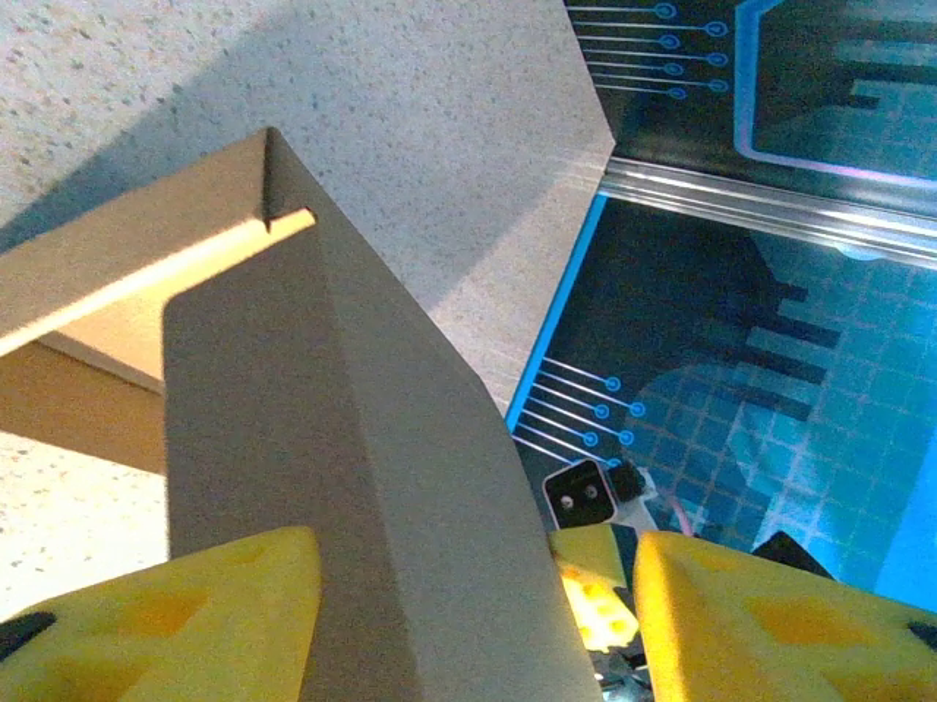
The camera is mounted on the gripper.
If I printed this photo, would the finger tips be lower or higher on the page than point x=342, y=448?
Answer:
Lower
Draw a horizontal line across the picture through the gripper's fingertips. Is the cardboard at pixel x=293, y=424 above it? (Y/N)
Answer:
Y
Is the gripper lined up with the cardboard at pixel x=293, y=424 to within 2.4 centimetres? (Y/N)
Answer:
N
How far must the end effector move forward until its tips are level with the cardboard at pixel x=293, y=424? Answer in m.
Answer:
Roughly 0.041 metres
